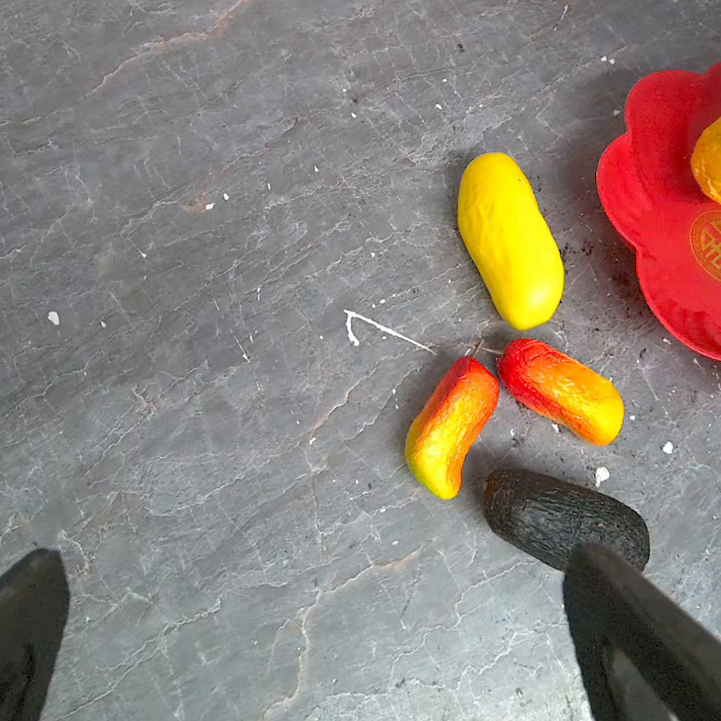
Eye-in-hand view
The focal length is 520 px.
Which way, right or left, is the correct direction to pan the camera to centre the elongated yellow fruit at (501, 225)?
right

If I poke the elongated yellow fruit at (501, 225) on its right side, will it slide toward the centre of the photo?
yes

